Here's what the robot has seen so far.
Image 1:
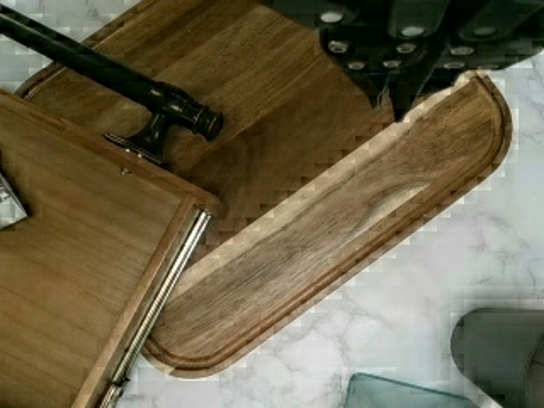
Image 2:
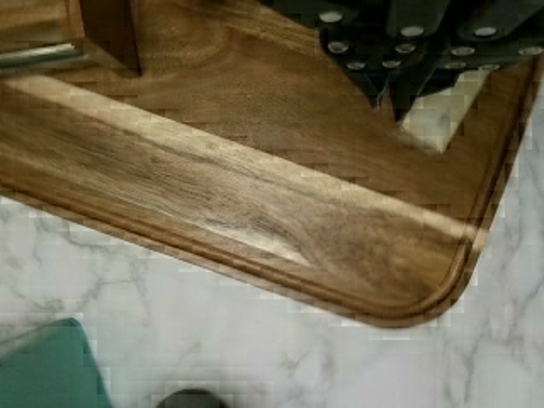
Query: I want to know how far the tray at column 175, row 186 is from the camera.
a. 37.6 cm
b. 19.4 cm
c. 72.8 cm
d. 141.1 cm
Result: a
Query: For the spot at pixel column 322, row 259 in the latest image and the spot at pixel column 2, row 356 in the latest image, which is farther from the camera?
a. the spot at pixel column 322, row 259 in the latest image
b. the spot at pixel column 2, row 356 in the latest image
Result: a
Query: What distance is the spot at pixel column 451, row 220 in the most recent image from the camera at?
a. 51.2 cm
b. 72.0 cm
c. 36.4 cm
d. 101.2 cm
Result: c
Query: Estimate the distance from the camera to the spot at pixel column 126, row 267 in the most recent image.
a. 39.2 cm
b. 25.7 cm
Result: a
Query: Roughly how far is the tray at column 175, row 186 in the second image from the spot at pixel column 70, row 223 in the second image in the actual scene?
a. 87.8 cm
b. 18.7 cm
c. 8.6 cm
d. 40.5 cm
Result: c
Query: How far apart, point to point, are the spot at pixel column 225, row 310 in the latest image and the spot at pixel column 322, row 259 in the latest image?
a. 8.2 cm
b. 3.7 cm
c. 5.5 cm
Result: a
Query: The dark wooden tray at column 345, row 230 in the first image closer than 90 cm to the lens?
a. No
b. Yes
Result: b
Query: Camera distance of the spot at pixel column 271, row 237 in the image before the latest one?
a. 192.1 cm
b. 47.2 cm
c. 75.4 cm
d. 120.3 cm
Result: b
